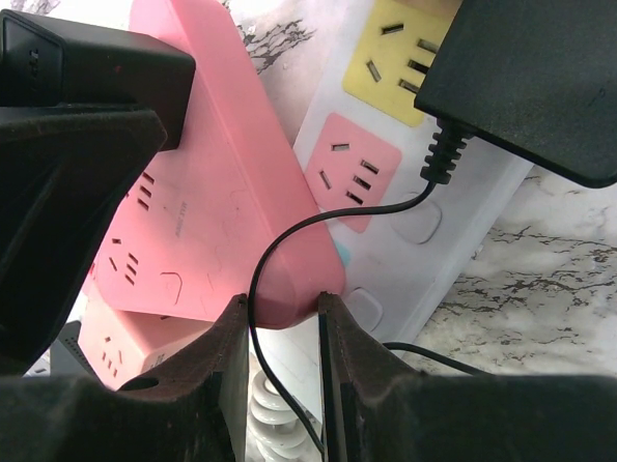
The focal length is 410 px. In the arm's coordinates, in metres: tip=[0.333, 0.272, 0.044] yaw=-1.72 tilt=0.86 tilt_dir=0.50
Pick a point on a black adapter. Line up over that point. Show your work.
Black adapter: at (55, 61)
Where the gripper would land: (295, 304)
Error right in the image: about -0.027 m
Error up in the image: about 0.077 m
Image right, in the arm's axes = (cos(yaw), sin(yaw)) = (cos(-1.72), sin(-1.72)) = (-0.149, -0.989)
Image up, in the arm's axes = (-sin(yaw), cos(yaw)) = (0.989, -0.149)
Move = error right * image right + error up * image up = -0.027 * (-0.149, -0.989) + 0.077 * (0.989, -0.149) = (0.080, 0.015) m
Goal = tip + move = (0.333, 0.272) + (0.080, 0.015) = (0.413, 0.287) m
Distance to move = sqrt(0.080^2 + 0.015^2) = 0.081 m
Lined up to begin with (within 0.02 m)? 0.081 >= 0.02, so no
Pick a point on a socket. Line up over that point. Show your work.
Socket: at (353, 165)
Where the gripper would land: (295, 304)
Error right in the image: about 0.014 m
Error up in the image: about 0.050 m
Image right, in the arm's axes = (cos(yaw), sin(yaw)) = (cos(-1.72), sin(-1.72)) = (-0.149, -0.989)
Image up, in the arm's axes = (-sin(yaw), cos(yaw)) = (0.989, -0.149)
Move = error right * image right + error up * image up = 0.014 * (-0.149, -0.989) + 0.050 * (0.989, -0.149) = (0.047, -0.021) m
Goal = tip + move = (0.333, 0.272) + (0.047, -0.021) = (0.380, 0.251) m
Distance to move = sqrt(0.047^2 + (-0.021)^2) = 0.051 m
Lined up to begin with (within 0.02 m)? 0.051 >= 0.02, so no
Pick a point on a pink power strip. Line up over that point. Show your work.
Pink power strip: at (191, 230)
Where the gripper would land: (295, 304)
Error right in the image: about -0.040 m
Error up in the image: about 0.025 m
Image right, in the arm's axes = (cos(yaw), sin(yaw)) = (cos(-1.72), sin(-1.72)) = (-0.149, -0.989)
Image up, in the arm's axes = (-sin(yaw), cos(yaw)) = (0.989, -0.149)
Move = error right * image right + error up * image up = -0.040 * (-0.149, -0.989) + 0.025 * (0.989, -0.149) = (0.031, 0.036) m
Goal = tip + move = (0.333, 0.272) + (0.031, 0.036) = (0.364, 0.308) m
Distance to move = sqrt(0.031^2 + 0.036^2) = 0.048 m
Lined up to begin with (within 0.02 m)? 0.048 >= 0.02, so no
